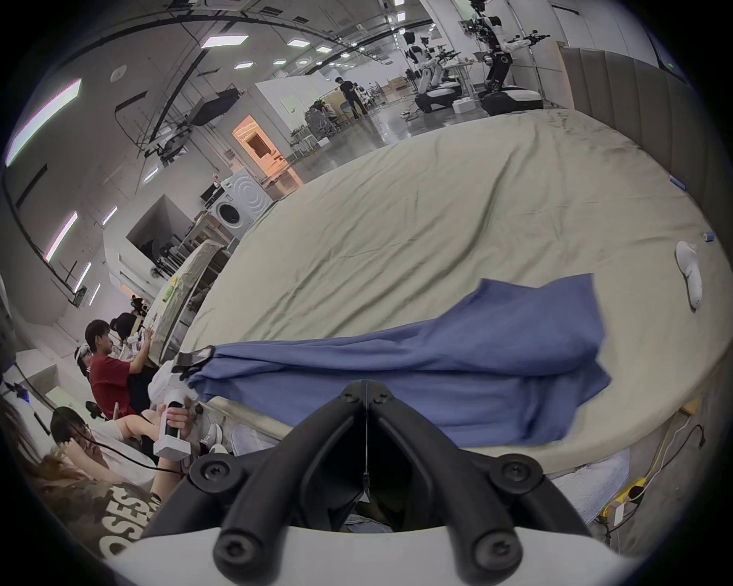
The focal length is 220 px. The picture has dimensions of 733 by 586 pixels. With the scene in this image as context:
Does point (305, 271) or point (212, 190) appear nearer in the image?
point (305, 271)

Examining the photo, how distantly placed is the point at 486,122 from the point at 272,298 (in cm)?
107.2

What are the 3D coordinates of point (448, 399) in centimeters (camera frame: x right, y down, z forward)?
(9.4, 12.2, 22.0)

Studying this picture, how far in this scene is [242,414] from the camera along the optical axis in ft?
1.186

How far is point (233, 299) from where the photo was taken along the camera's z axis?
689 mm

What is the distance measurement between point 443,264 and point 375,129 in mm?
4565

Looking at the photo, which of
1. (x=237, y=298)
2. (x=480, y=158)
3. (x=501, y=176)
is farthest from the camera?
(x=237, y=298)

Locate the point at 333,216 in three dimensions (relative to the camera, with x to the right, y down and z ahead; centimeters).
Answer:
(-10.1, -24.1, 64.7)

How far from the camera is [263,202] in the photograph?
9.083 ft

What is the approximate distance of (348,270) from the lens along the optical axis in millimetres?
452

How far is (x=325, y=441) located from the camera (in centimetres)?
6.5

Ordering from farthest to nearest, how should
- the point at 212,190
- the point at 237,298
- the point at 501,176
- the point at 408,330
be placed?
the point at 212,190, the point at 237,298, the point at 501,176, the point at 408,330

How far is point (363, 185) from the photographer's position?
2.282ft

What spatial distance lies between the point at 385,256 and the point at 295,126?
779.3 centimetres

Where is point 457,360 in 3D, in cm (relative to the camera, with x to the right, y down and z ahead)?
(10.2, 7.4, 22.1)

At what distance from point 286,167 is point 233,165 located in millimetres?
2319

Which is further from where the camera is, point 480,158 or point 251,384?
point 480,158

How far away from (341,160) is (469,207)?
3.416m

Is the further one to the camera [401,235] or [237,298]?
[237,298]

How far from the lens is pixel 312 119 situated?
4944 mm

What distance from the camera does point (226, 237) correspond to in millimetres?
3129

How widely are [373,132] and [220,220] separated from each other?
316.9 cm

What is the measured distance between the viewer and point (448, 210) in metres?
0.417
